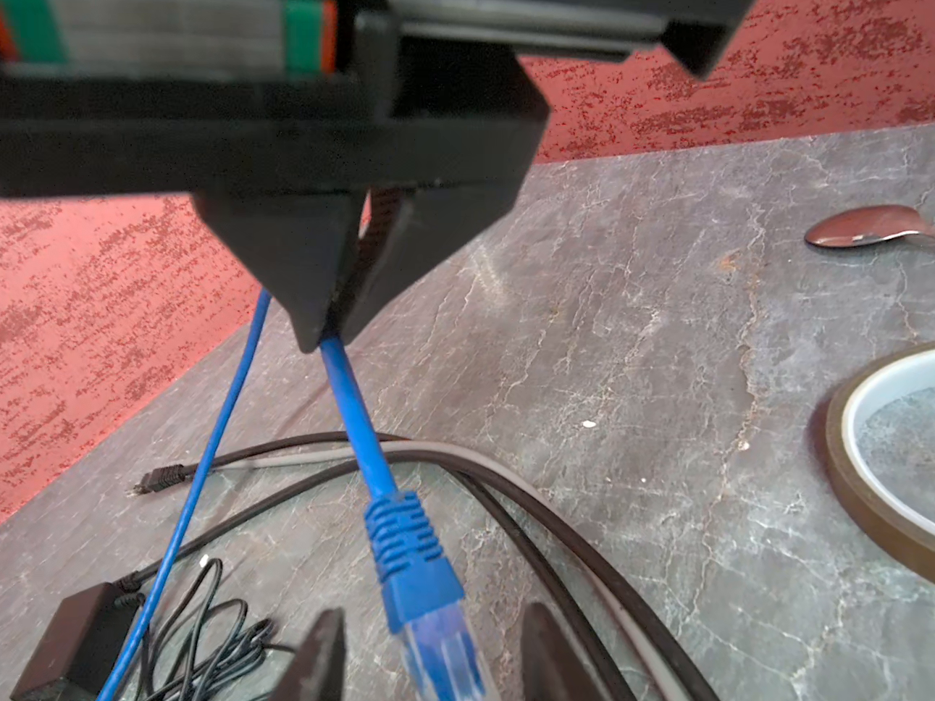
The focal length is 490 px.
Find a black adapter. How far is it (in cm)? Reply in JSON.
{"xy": [69, 668], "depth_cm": 24.0}
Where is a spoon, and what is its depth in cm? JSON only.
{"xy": [870, 224], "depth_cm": 24.2}
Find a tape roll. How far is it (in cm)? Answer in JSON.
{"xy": [904, 532], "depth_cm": 14.3}
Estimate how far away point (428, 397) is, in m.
0.31
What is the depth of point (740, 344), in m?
0.23
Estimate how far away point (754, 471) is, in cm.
18.9
